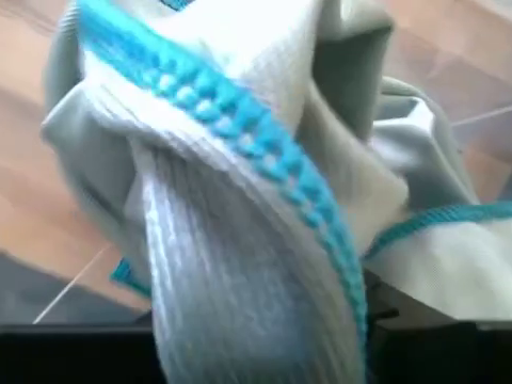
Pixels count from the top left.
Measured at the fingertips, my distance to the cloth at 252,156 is 6.2 cm.
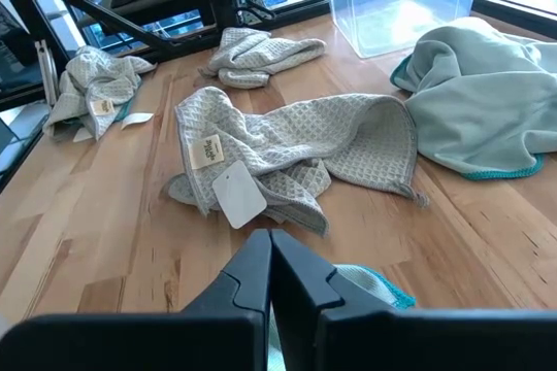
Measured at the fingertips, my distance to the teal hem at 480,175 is 23.5 cm.
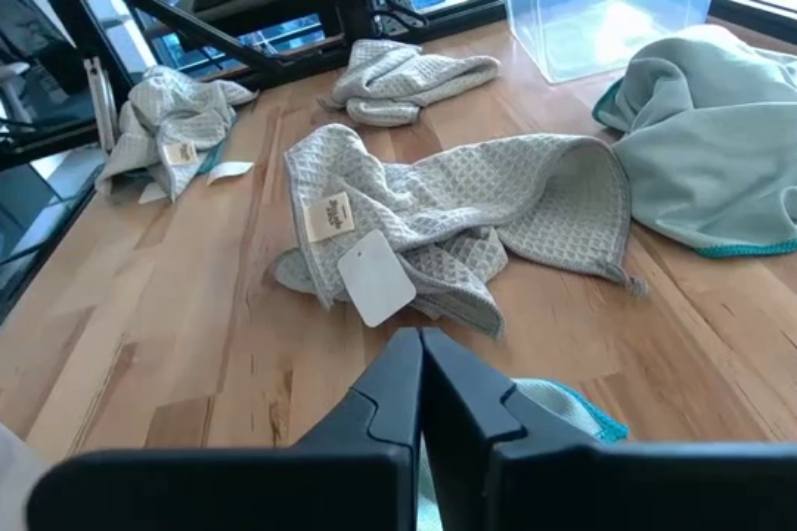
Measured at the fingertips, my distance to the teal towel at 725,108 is 26.8 cm.
